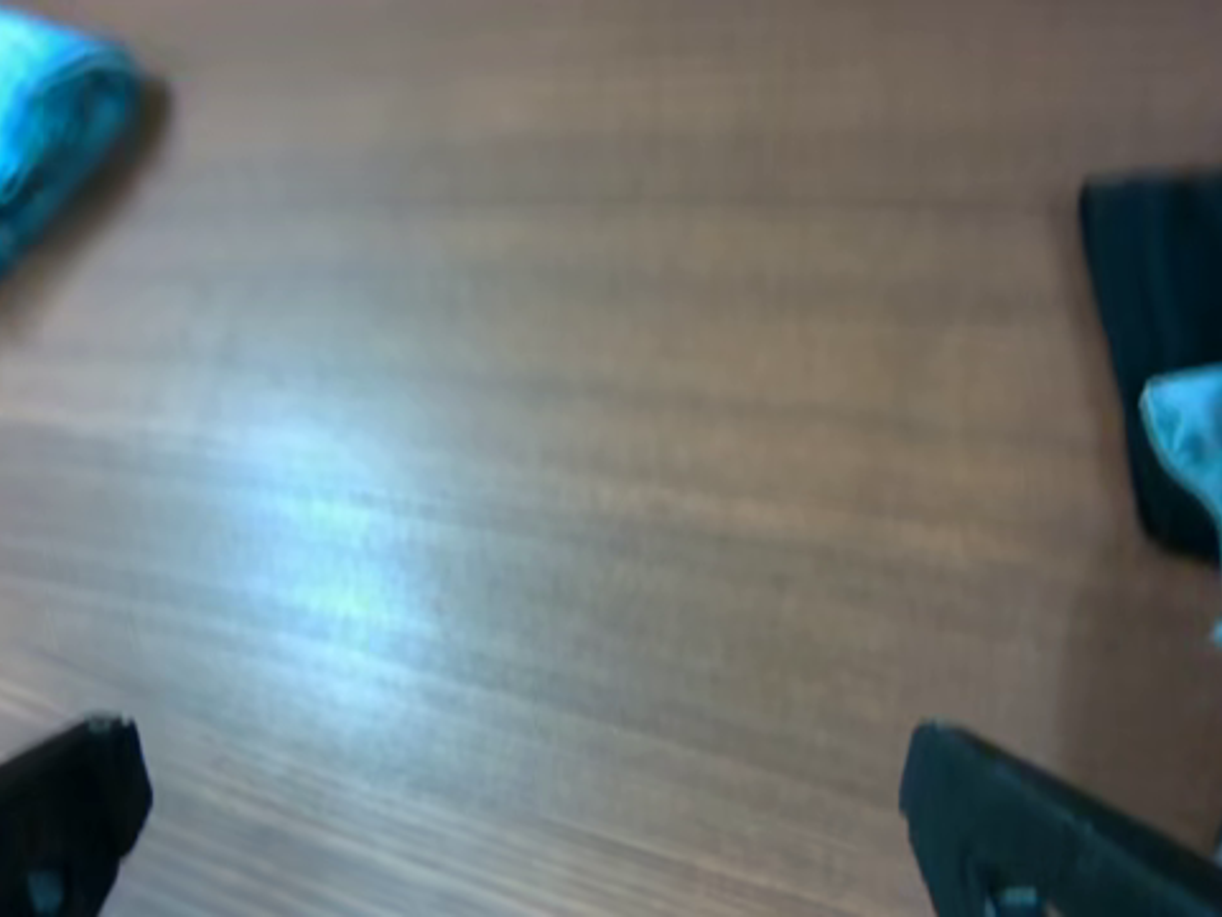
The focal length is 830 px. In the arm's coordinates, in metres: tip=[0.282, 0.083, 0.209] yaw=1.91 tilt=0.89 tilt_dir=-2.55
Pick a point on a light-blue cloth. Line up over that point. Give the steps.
Light-blue cloth: pixel (1207, 406)
Where the gripper would land: (712, 805)
Gap right in the image ≈ 0.171 m
Gap up in the image ≈ 0.118 m
Image right, in the arm's axes = (cos(yaw), sin(yaw)) = (cos(1.91), sin(1.91)) = (-0.333, 0.943)
Image up, in the arm's axes = (-sin(yaw), cos(yaw)) = (-0.943, -0.333)
Move = gap right · image right + gap up · image up = 0.171 · (-0.333, 0.943) + 0.118 · (-0.943, -0.333) = (-0.168, 0.122) m
New position = tip + move = (0.282, 0.083) + (-0.168, 0.122) = (0.114, 0.205) m
Distance to move = √((-0.168)² + 0.122²) = 0.208 m
Lined up before moving (within 0.02 m)? 0.208 ≥ 0.02, so no
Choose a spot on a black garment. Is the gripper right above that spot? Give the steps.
Black garment: pixel (1202, 240)
Where the gripper would land: (712, 805)
Gap right in the image ≈ 0.191 m
Gap up in the image ≈ 0.186 m
Image right, in the arm's axes = (cos(yaw), sin(yaw)) = (cos(1.91), sin(1.91)) = (-0.333, 0.943)
Image up, in the arm's axes = (-sin(yaw), cos(yaw)) = (-0.943, -0.333)
Move = gap right · image right + gap up · image up = 0.191 · (-0.333, 0.943) + 0.186 · (-0.943, -0.333) = (-0.239, 0.118) m
New position = tip + move = (0.282, 0.083) + (-0.239, 0.118) = (0.043, 0.201) m
Distance to move = √((-0.239)² + 0.118²) = 0.267 m
Lined up (within 0.02 m)? 0.267 ≥ 0.02, so no
